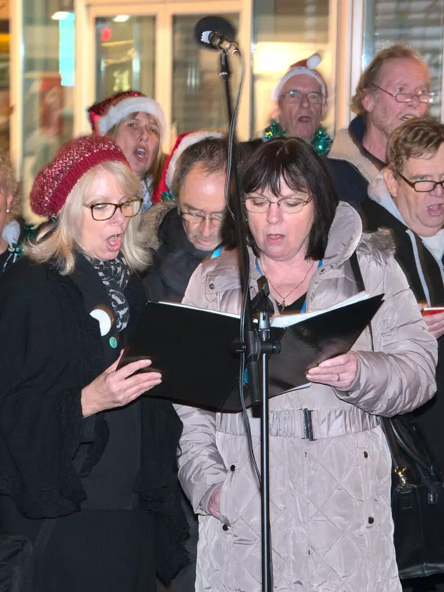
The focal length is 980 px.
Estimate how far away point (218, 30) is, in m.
2.309
